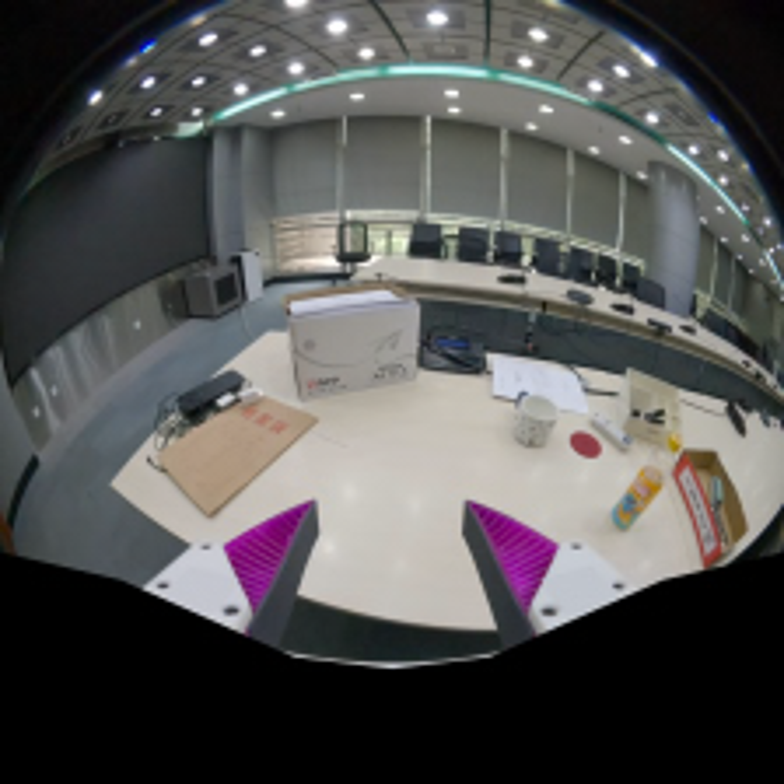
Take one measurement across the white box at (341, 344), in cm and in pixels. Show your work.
Physical size ≈ 31.9 cm
Edges: (290, 350), (419, 335)
Size in the image = √((419 − 290)² + (350 − 335)²) = 130 px
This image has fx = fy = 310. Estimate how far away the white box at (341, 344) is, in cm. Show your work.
Depth = focal length × physical size ÷ size in the image = 310 × 31.9 ÷ 130 = 76.1 cm
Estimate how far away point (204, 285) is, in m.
3.17
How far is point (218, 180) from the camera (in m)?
2.93
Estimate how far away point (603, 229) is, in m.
4.27
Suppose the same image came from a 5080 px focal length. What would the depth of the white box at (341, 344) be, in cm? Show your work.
Depth = focal length × physical size ÷ size in the image = 5080 × 31.9 ÷ 130 = 1246.6 cm
